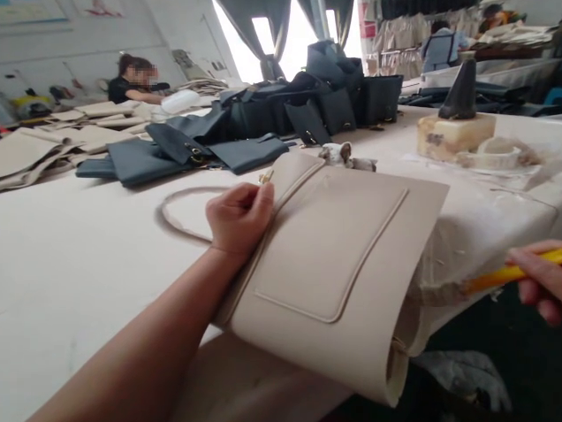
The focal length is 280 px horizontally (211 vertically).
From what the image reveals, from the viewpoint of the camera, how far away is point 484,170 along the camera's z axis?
49.9cm

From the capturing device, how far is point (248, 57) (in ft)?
20.275

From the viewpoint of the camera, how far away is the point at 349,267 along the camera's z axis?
8.47 inches

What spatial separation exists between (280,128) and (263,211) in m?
0.814

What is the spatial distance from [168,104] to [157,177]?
3.571ft

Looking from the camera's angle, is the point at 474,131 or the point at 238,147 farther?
the point at 238,147

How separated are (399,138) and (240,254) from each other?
0.687 meters

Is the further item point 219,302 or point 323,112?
point 323,112

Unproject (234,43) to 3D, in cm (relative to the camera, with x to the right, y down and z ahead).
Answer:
(-102.1, -491.9, 591.2)

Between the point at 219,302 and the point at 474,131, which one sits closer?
the point at 219,302

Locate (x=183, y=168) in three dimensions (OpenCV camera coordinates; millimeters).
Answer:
(-273, -162, 818)

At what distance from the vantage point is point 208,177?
76.8 cm

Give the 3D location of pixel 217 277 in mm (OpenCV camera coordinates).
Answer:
(-59, 83, 289)

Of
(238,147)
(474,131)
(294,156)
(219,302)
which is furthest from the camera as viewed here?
(238,147)

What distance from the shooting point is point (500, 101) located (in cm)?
100.0

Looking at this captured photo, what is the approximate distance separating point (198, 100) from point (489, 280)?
6.402ft

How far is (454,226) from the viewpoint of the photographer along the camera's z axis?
1.274ft

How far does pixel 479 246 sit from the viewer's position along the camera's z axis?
347 millimetres

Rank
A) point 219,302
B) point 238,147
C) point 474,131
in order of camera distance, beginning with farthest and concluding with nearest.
point 238,147, point 474,131, point 219,302

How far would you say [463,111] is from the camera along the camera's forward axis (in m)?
0.495

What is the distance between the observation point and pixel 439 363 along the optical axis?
87.0 centimetres

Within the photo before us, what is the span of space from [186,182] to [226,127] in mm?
370

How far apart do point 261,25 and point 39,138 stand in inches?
269.86
